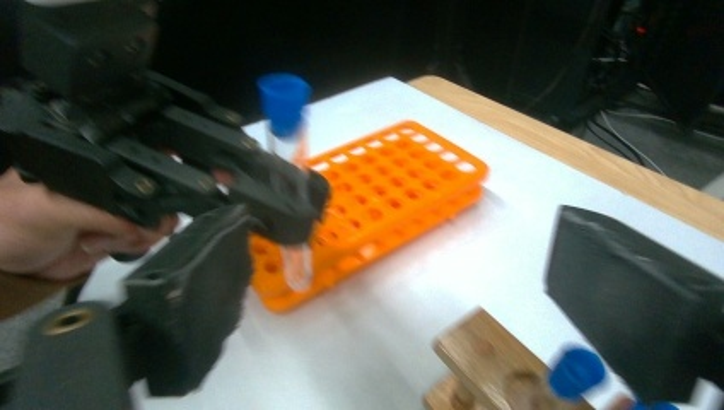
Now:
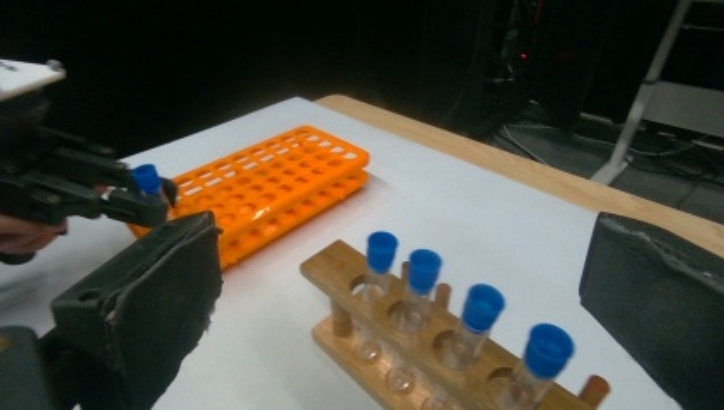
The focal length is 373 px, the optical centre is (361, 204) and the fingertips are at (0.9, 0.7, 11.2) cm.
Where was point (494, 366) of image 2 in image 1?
out of view
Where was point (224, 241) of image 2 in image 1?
[324, 263]
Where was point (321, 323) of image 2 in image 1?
[435, 388]
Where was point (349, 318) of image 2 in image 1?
[472, 401]
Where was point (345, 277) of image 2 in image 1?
[495, 370]
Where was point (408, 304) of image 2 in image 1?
out of view
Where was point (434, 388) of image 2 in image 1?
out of view
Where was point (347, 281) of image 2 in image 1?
[499, 378]
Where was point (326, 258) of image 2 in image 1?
[469, 336]
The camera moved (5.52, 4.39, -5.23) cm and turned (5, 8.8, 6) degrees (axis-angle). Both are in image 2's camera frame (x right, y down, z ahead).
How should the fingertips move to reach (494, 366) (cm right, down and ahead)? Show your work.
In image 1: out of view, so can't triangulate
Estimated depth ≈ 17.8 cm
Right of the camera = (x − centre x) × depth / focal length = (494 − 361) × 17.8 / 373 = 6.3 cm
Down from the camera = (y − centre y) × depth / focal length = (366 − 204) × 17.8 / 373 = 7.7 cm
From the fingertips = (right, down, depth) − fingertips = (6.3, 7.7, 17.8) − (0.9, 0.7, 11.2) = (5.4, 7.0, 6.6) cm
If I closed now, would that point be between the fingertips? no
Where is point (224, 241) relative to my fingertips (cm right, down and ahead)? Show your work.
In image 1: (324, 263)
Lens distortion: small
Without the rotation = (324, 263) rotated by (-5, -8.8, -6) degrees = (272, 306)
Shift in y = 306 − 241 = 65 px
Pixels from centre = 306 − 204 = 102 px
Depth = (focal length × move down − pixels from centre × move ahead) / shift = (373 × 4.39 − 102 × (-5.23)) / 65 = (1637.47 − (-533.46)) / 65 = 2170.93 / 65 = 33.4 cm
Right of the camera = (x − centre x) × depth / focal length = (224 − 361) × 33.4 / 373 = -12.3 cm
Down from the camera = (y − centre y) × depth / focal length = (241 − 204) × 33.4 / 373 = 3.3 cm
From the fingertips = (right, down, depth) − fingertips = (-12.3, 3.3, 33.4) − (0.9, 0.7, 11.2) = (-13.2, 2.6, 22.2) cm
If I closed now, would that point be between the fingertips? no
